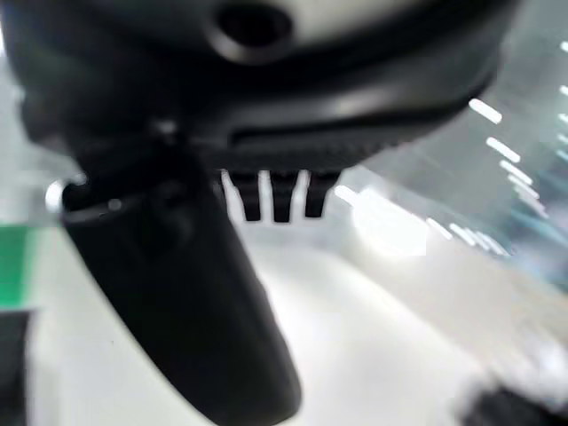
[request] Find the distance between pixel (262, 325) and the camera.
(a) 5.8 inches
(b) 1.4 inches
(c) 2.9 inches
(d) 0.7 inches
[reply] (c)
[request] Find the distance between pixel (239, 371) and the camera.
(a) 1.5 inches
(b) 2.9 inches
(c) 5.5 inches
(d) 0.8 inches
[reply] (b)
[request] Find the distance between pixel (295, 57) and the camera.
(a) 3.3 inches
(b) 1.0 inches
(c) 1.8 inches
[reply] (c)
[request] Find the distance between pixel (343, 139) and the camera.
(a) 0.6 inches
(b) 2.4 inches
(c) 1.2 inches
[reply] (b)
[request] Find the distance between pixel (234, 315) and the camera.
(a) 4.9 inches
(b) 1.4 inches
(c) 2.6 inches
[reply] (c)
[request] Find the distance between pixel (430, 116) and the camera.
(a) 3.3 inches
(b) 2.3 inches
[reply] (b)
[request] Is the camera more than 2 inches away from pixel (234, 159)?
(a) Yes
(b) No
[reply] (a)
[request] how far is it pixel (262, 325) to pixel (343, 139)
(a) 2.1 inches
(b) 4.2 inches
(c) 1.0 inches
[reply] (a)
